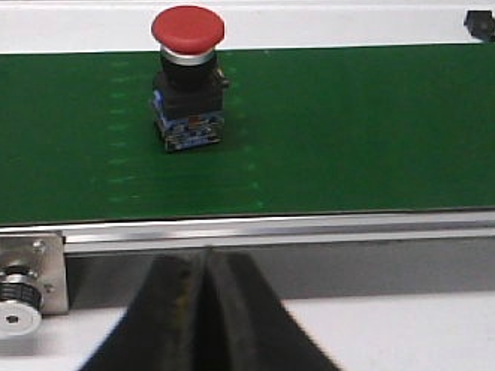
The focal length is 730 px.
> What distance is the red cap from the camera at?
37.5 cm
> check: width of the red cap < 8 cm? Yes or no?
Yes
